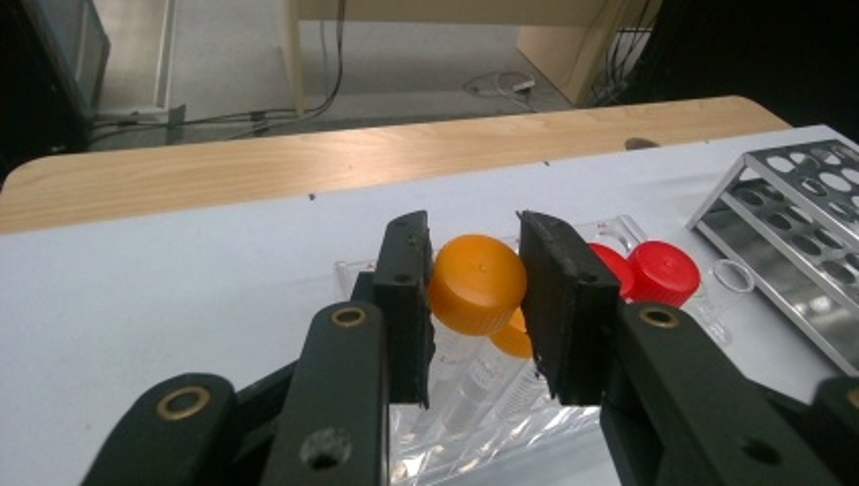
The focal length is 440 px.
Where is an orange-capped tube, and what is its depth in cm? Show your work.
Location: (473, 284)
Edge pixels: (478, 235), (478, 335)
Span in the image = 335 − 235 = 100 px
Actual span ≈ 2.2 cm
Depth = focal length × actual span / span in the image = 440 × 2.2 / 100 = 9.7 cm
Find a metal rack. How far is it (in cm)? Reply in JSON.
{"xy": [801, 233], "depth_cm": 28.5}
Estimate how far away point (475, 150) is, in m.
0.412
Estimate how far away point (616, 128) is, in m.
0.480
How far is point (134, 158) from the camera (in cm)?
34.1
